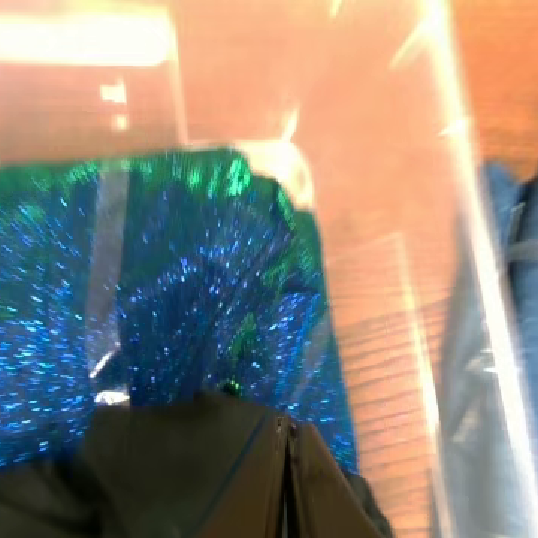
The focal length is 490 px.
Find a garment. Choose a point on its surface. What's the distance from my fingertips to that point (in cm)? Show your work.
Where the fingertips would meet: at (286, 443), depth ≈ 9.5 cm
Garment: at (30, 290), depth ≈ 20.3 cm
Ahead = object depth - fingertip depth = 20.3 - 9.5 = 10.8 cm
Right of the fingertips ≈ -10.9 cm
Down from the fingertips ≈ -2.6 cm
Straight-line distance = √(ahead² + right² + down²) = √(10.8² + (-10.9)² + (-2.6)²) = 15.6 cm
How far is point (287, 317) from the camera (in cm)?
22.3
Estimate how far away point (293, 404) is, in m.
0.217
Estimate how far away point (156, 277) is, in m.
0.209
